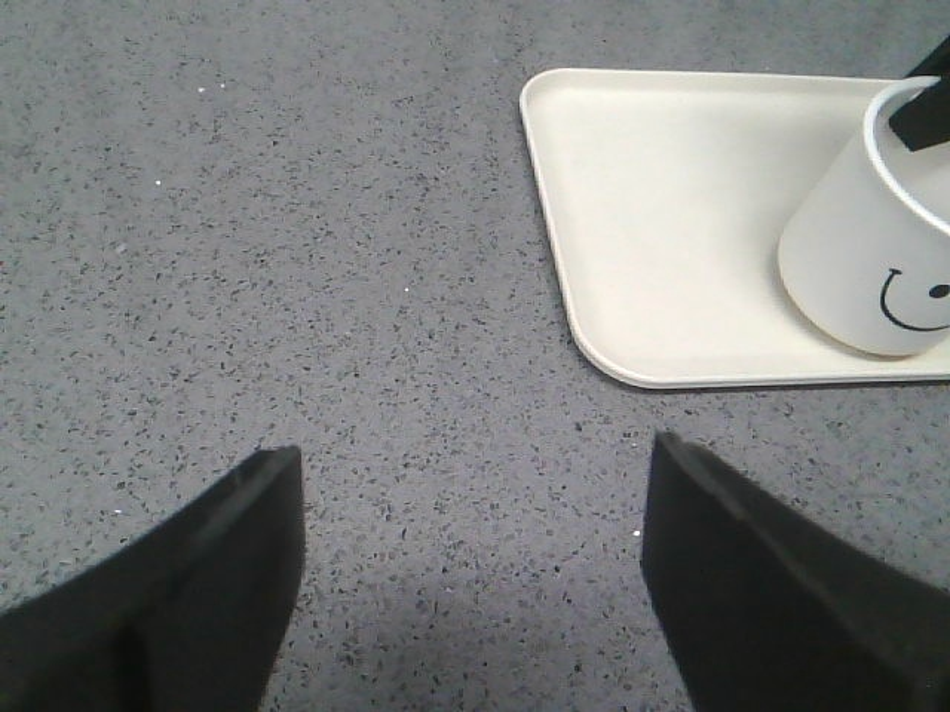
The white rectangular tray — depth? Around 391 mm
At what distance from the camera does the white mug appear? Around 298 mm
